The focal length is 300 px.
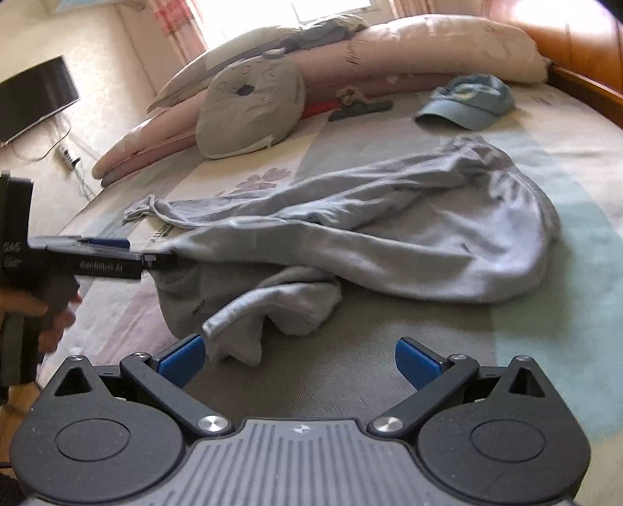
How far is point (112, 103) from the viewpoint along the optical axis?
5.829ft

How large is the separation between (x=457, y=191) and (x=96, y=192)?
220.2cm

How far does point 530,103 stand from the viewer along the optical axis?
476 millimetres

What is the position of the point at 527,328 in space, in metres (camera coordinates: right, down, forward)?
(0.153, 0.050, 0.165)

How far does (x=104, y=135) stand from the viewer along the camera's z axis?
1729 millimetres

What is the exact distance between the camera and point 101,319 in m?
0.338

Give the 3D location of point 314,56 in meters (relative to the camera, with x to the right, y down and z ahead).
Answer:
(0.013, -0.549, 0.700)

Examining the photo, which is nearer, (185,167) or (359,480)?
(359,480)

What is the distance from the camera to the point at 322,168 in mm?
460

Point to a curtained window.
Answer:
[272, 7]

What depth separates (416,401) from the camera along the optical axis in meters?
0.063

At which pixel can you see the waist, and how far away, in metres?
(491,155), 0.301 metres

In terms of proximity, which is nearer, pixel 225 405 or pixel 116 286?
pixel 225 405

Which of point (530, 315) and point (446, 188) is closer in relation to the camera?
point (530, 315)

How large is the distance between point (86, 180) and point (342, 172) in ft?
6.836

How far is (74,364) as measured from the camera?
62 millimetres

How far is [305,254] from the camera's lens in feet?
0.774

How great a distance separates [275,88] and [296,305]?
624 mm

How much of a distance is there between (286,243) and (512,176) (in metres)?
0.251
